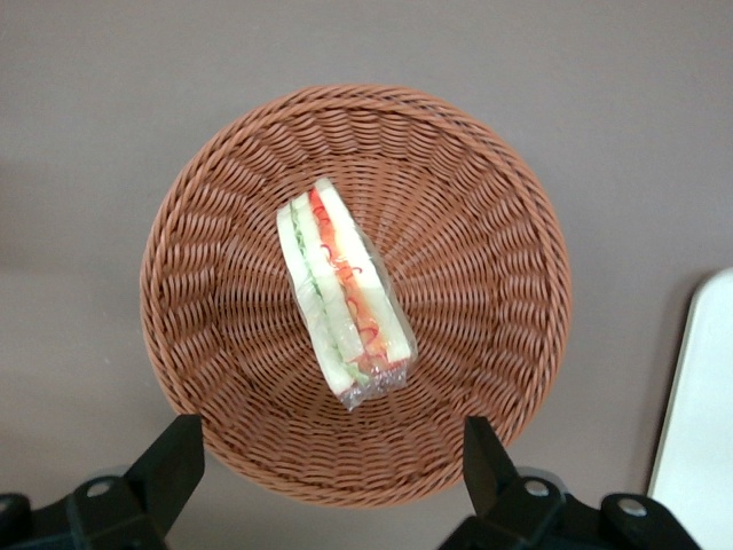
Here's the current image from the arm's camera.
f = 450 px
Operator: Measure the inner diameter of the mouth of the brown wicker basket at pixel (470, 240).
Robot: About 0.271 meters
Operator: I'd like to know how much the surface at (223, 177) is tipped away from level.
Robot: About 62 deg
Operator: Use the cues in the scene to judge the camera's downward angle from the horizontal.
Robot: About 84 deg
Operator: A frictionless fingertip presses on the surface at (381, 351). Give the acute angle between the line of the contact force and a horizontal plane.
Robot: About 62 deg
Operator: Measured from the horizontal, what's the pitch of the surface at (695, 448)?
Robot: About 0 deg
